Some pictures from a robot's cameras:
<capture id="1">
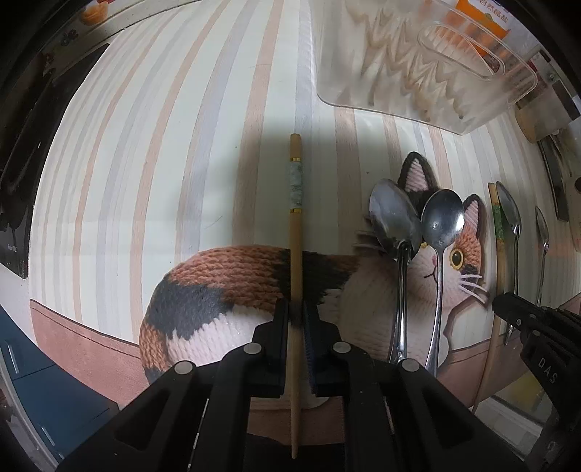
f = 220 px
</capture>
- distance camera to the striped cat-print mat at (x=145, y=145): 5.4 inches
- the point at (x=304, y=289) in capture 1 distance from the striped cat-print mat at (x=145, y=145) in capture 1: 6.5 inches
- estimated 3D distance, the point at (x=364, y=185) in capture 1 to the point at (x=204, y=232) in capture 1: 4.3 inches
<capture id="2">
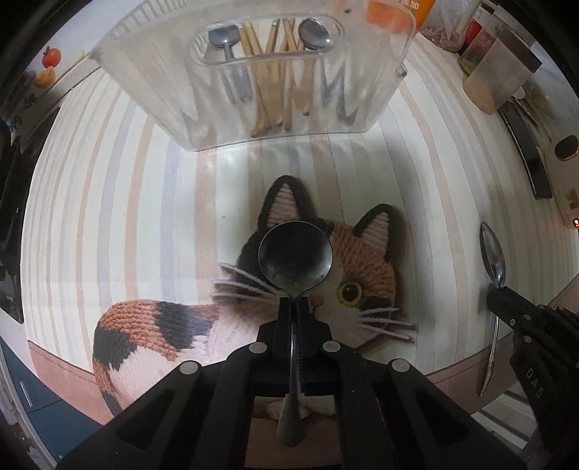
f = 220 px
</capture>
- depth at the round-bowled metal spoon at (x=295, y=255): 4.9 inches
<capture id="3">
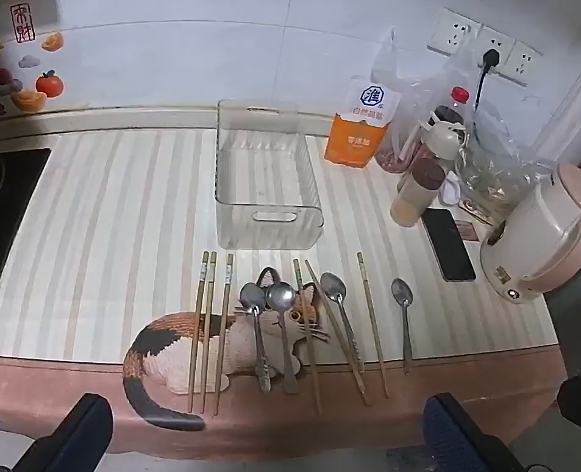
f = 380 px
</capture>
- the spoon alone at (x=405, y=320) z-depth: 21.6 inches
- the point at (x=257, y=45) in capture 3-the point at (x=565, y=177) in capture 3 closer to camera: The point at (x=565, y=177) in capture 3
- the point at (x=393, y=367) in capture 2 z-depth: 2.5 inches
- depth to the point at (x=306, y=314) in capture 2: 4.0 inches
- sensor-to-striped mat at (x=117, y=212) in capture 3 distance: 22.6 inches
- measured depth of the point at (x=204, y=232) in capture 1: 5.2 inches
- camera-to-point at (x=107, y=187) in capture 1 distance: 5.3 inches
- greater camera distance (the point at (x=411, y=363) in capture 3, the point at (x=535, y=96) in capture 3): The point at (x=535, y=96) in capture 3
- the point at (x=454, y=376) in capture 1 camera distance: 5.0 inches
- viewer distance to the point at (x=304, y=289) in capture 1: 5.2 inches
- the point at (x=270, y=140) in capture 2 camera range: 5.8 inches
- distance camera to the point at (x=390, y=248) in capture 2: 5.4 inches
